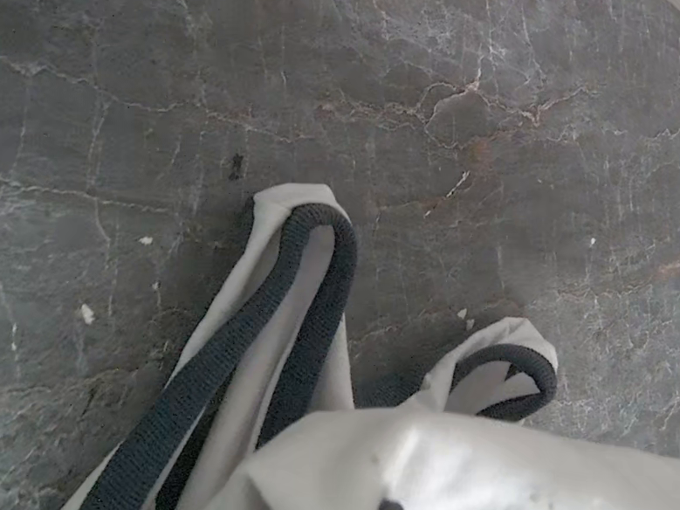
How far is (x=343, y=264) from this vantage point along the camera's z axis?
216mm

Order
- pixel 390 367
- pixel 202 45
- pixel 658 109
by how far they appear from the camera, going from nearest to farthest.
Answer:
pixel 202 45 < pixel 390 367 < pixel 658 109

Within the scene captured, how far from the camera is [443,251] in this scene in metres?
0.265

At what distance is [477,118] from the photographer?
0.272m

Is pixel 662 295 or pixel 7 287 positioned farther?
pixel 662 295

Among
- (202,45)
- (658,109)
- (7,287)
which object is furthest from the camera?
(658,109)

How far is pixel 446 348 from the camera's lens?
26.9 centimetres

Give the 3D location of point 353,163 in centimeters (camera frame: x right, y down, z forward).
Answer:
(0.6, -3.5, 23.4)

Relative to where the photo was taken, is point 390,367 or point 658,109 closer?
point 390,367

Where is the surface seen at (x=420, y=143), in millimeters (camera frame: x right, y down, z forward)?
(36, -46, 253)

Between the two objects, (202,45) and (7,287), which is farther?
(202,45)

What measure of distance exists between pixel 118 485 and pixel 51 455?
24mm

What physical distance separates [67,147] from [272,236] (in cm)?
7.1

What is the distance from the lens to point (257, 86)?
0.208 meters

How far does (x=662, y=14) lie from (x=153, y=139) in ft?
1.120

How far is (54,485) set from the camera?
180 millimetres

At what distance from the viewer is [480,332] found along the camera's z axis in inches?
11.02

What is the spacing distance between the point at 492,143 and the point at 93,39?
0.181 metres

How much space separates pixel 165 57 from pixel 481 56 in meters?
0.152

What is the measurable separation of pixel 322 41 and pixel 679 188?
0.292 metres

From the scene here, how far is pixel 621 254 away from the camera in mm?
349

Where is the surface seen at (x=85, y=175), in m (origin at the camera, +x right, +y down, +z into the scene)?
(-0.076, -0.023, 0.178)

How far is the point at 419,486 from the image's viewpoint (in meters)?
0.097
